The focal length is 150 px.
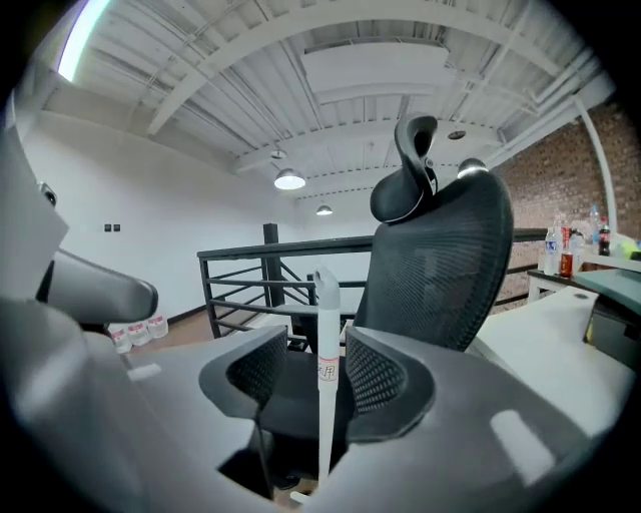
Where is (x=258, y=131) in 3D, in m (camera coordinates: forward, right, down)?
(2.153, -1.061, -2.154)

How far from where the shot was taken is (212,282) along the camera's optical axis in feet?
3.363

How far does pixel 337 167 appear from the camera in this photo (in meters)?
3.856

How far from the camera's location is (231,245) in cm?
284.3

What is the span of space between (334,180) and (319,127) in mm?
2044

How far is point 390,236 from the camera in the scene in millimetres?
380

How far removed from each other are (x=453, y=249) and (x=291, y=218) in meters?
5.561

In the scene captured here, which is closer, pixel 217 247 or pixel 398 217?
pixel 398 217

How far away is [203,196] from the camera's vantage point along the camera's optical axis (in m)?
2.173

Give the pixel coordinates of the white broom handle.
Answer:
(324, 301)

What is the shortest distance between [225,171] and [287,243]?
2956 millimetres

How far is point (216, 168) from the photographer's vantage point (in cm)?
236.4

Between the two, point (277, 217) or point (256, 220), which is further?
point (277, 217)

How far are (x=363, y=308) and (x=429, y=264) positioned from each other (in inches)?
13.93

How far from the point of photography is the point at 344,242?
72.0 centimetres

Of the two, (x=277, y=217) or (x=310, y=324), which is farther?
(x=277, y=217)

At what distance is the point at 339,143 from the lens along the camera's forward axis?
2.352m

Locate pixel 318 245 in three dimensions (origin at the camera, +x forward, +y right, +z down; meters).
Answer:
(0.751, 0.001, -0.036)
